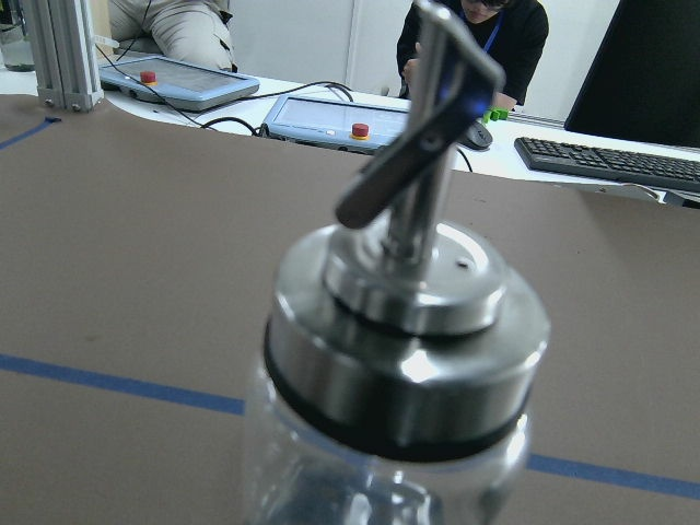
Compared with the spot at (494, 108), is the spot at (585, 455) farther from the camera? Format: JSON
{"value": false}

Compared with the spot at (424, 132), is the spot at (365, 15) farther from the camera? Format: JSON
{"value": true}

